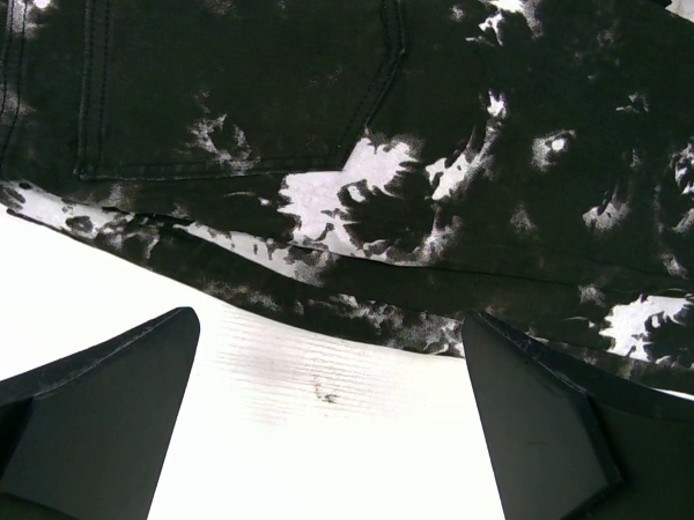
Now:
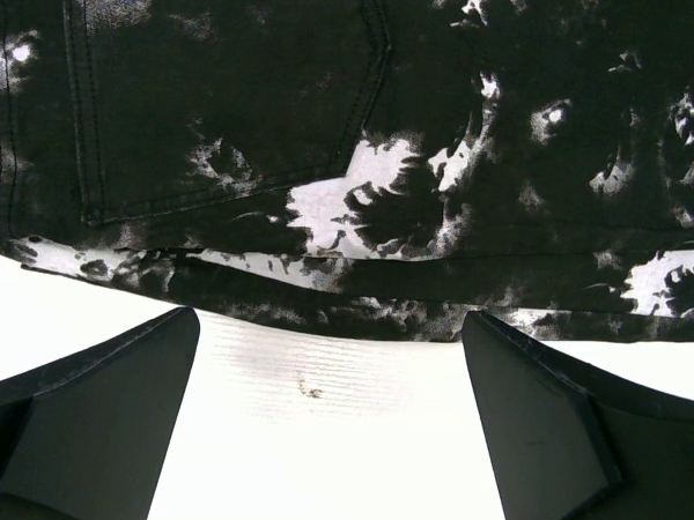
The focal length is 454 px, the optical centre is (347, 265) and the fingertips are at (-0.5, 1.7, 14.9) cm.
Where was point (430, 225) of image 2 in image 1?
[419, 232]
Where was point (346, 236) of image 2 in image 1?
[334, 230]
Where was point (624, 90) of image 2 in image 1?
[628, 131]
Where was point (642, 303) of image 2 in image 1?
[620, 343]
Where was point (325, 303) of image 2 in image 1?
[303, 294]
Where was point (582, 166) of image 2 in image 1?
[577, 199]
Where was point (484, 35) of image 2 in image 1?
[497, 54]
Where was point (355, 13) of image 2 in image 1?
[374, 12]
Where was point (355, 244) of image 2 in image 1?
[342, 239]
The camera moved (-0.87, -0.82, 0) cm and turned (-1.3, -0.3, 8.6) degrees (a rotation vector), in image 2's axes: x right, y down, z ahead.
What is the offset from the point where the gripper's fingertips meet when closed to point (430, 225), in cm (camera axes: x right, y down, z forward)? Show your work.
Match in image 1: (419, 232)
Lens distortion: small
With the camera's turn undone = (419, 232) rotated by (1.3, 0.3, -8.6) degrees = (415, 211)
Shift in x = 415 - 430 = -15 px
Pixels from centre = 415 - 347 = 68 px
Depth = (focal length × move right - pixels from centre × move ahead) / shift = (454 × (-0.87) - 68 × 0) / (-15) = (-394.98 - 0) / (-15) = -394.98 / (-15) = 26.3 cm
Right of the camera = (x - centre x) × depth / focal length = (430 - 347) × 26.3 / 454 = 4.8 cm
Down from the camera = (y - centre y) × depth / focal length = (225 - 265) × 26.3 / 454 = -2.3 cm
Offset = (right, down, depth) - fingertips = (4.8, -2.3, 26.3) - (-0.5, 1.7, 14.9) = (5.3, -4.0, 11.4) cm
Is that point where the fingertips would close? no
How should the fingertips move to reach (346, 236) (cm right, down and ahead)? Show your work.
Match in image 1: (334, 230)
Lens distortion: small
With the camera's turn undone = (334, 230) rotated by (1.3, 0.3, -8.6) degrees = (330, 222)
Shift in x = 330 - 346 = -16 px
Pixels from centre = 330 - 347 = -17 px
Depth = (focal length × move right - pixels from centre × move ahead) / shift = (454 × (-0.87) - (-17) × 0) / (-16) = (-394.98 - 0) / (-16) = -394.98 / (-16) = 24.7 cm
Right of the camera = (x - centre x) × depth / focal length = (346 - 347) × 24.7 / 454 = -0.1 cm
Down from the camera = (y - centre y) × depth / focal length = (236 - 265) × 24.7 / 454 = -1.6 cm
Offset = (right, down, depth) - fingertips = (-0.1, -1.6, 24.7) - (-0.5, 1.7, 14.9) = (0.4, -3.3, 9.8) cm
Is that point where the fingertips would close? no
